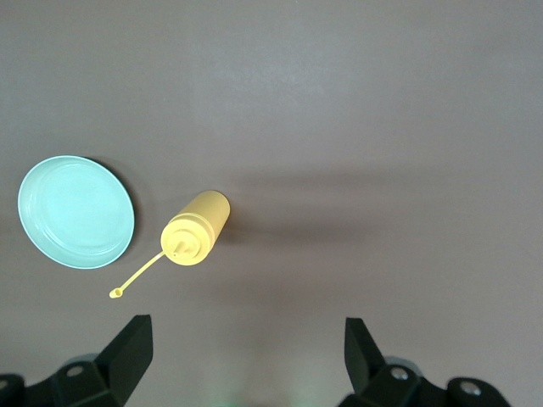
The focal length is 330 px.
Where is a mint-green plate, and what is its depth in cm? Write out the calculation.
Location: (76, 211)
Edge pixels: (32, 168), (120, 255)
Size in pixels = √((120 − 32)² + (255 − 168)²) = 124 px
True size ≈ 19.9 cm
Depth = focal length × true size / size in pixels = 330 × 19.9 / 124 = 53.0 cm
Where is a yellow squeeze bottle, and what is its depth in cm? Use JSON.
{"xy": [189, 236], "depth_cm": 39.0}
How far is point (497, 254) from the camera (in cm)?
55.8
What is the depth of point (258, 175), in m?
0.542
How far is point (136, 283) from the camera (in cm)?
60.3
